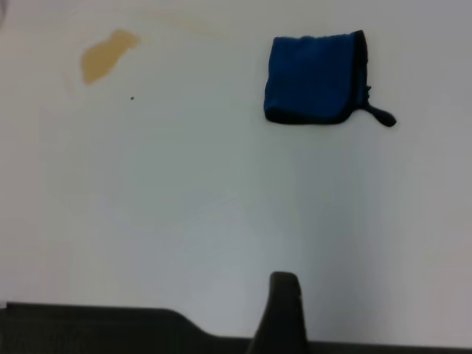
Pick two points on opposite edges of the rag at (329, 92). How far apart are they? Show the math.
Real size ≈ 11.3 cm
Edges: (329, 124), (331, 35)
Size in the image = √((331 - 329)² + (124 - 35)²) = 89 px
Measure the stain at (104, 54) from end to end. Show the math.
Real size ≈ 8.4 cm
Edges: (82, 75), (129, 31)
Size in the image = √((129 - 82)² + (75 - 31)²) = 64 px
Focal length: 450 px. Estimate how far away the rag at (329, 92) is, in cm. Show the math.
Depth = focal length · real size / size in the image = 450 · 11.3 / 89 = 57.1 cm
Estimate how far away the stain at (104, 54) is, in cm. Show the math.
Depth = focal length · real size / size in the image = 450 · 8.4 / 64 = 59.1 cm
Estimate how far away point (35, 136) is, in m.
0.556
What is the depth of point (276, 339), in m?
0.091
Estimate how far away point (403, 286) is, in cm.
48.0
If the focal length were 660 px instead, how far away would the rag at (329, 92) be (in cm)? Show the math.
Depth = focal length · real size / size in the image = 660 · 11.3 / 89 = 83.8 cm
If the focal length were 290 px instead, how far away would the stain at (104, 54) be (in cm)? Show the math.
Depth = focal length · real size / size in the image = 290 · 8.4 / 64 = 38.1 cm
